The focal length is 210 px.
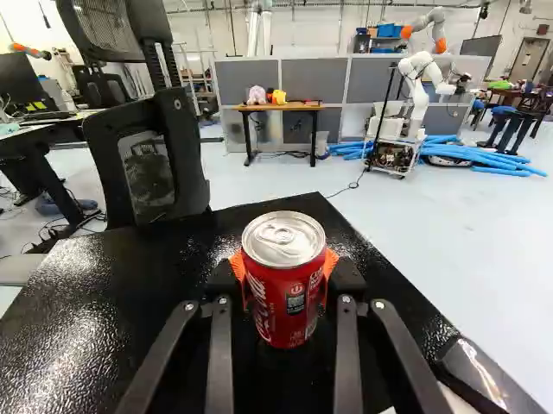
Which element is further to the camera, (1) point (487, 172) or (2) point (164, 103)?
(1) point (487, 172)

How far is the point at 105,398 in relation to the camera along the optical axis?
165 millimetres

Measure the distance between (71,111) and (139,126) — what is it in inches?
73.47

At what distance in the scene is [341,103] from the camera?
273.1 cm

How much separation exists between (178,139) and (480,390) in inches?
25.04

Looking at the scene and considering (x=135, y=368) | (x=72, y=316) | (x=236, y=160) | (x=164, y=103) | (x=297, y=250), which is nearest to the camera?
(x=297, y=250)

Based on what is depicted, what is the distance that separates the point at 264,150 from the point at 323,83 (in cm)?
121.5

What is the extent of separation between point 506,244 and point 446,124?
2.218 meters

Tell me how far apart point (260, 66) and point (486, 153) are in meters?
3.019

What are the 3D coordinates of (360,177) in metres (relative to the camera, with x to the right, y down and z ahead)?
(0.914, -0.472, 2.479)

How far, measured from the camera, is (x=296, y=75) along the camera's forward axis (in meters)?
2.571

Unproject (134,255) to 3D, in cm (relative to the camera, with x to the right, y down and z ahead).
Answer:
(-22.3, 5.8, 30.5)

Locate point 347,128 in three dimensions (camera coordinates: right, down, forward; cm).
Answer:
(89.8, -125.8, 292.8)

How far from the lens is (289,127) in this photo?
9.737 ft

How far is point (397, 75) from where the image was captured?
2.384m

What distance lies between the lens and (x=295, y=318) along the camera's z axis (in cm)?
15.2

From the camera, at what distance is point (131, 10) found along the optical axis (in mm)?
359

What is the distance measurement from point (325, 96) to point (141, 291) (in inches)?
119.35

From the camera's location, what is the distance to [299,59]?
8.122ft

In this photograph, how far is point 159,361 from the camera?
0.304 ft

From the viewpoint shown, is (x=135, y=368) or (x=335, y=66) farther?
(x=335, y=66)

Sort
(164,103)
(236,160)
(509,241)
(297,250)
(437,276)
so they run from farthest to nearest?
(236,160) > (509,241) > (437,276) > (164,103) > (297,250)

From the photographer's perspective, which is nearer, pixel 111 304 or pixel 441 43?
pixel 111 304
